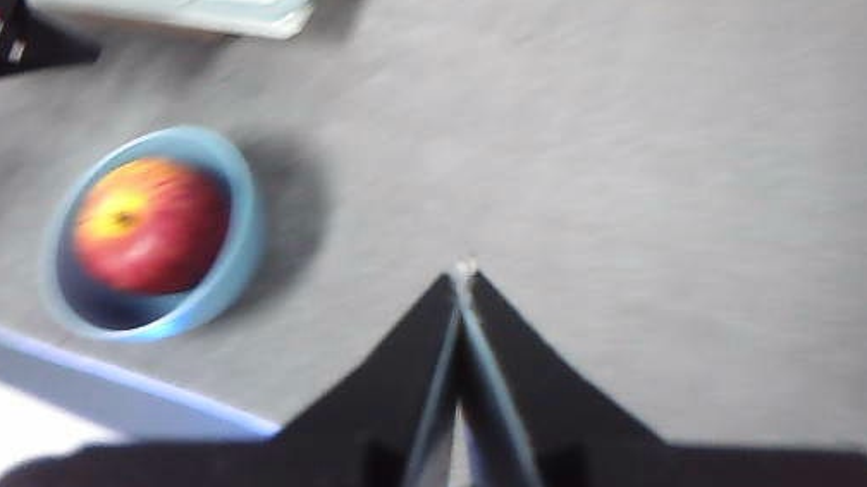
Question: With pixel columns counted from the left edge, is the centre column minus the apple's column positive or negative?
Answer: Positive

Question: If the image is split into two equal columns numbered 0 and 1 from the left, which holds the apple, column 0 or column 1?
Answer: Column 0

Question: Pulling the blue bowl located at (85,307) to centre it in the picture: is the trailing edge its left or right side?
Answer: Left

